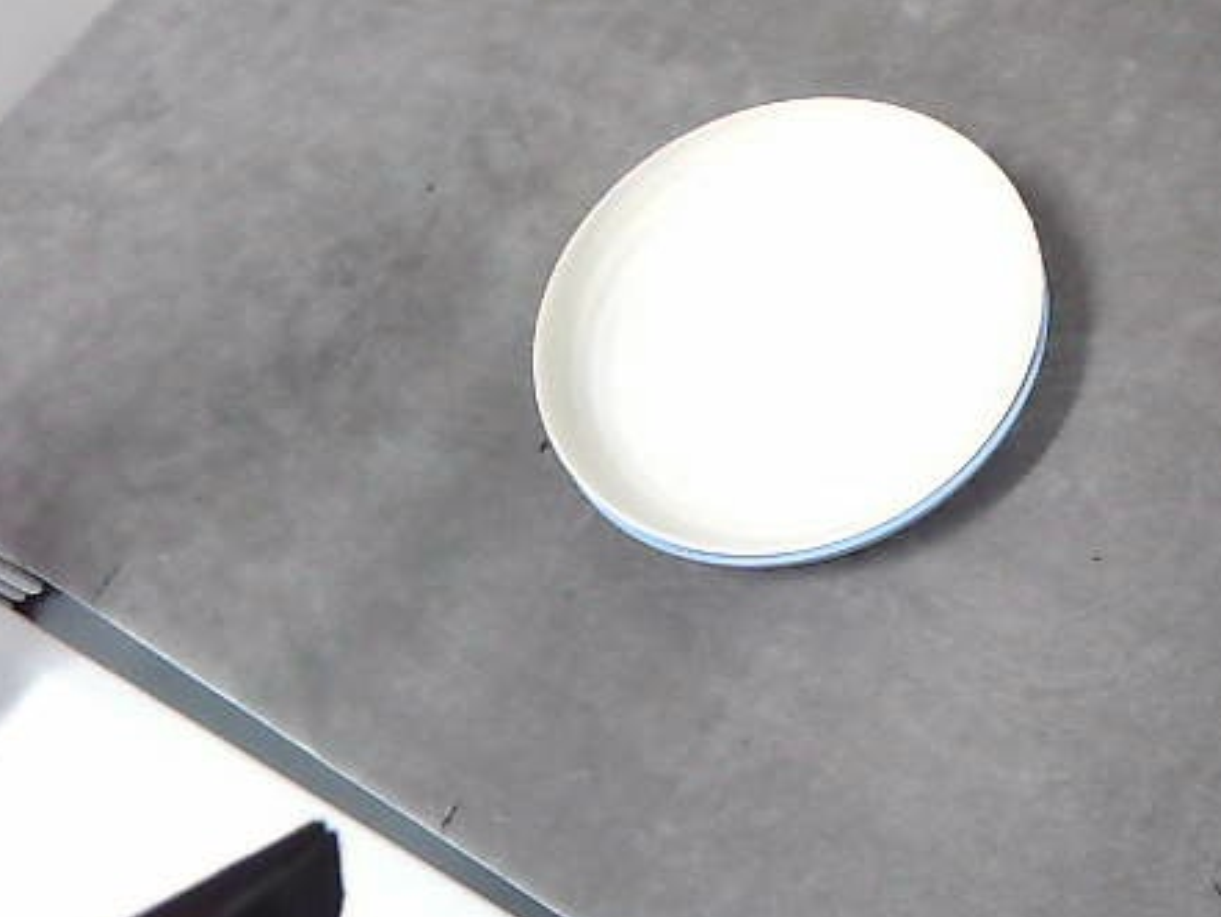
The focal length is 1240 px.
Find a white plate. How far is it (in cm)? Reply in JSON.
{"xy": [791, 321], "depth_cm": 50.6}
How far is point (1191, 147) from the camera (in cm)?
50.1
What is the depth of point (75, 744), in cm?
51.9
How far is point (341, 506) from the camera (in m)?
0.54
